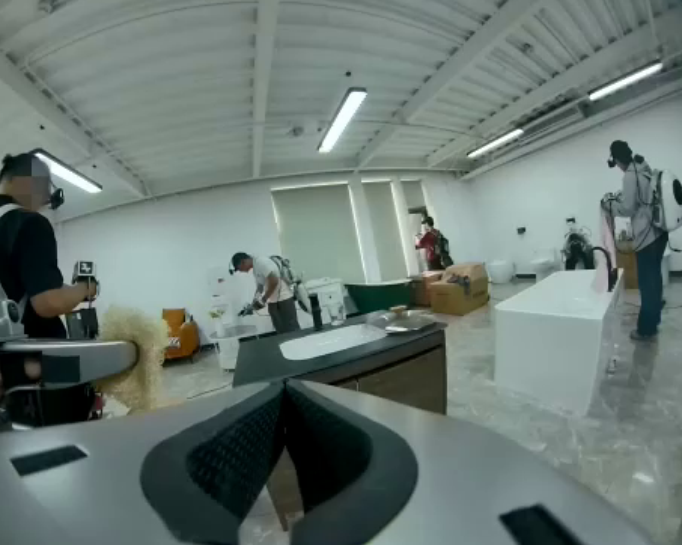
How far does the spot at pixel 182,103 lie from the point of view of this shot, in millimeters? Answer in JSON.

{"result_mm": 1548}

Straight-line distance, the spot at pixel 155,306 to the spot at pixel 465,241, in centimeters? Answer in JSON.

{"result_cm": 633.4}

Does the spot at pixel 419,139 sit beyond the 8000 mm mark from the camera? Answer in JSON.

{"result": false}

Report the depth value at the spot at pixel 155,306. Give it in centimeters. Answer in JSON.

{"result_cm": 281.6}

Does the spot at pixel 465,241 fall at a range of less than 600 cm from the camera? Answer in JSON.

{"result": true}

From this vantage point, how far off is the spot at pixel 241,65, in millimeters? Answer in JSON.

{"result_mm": 1414}

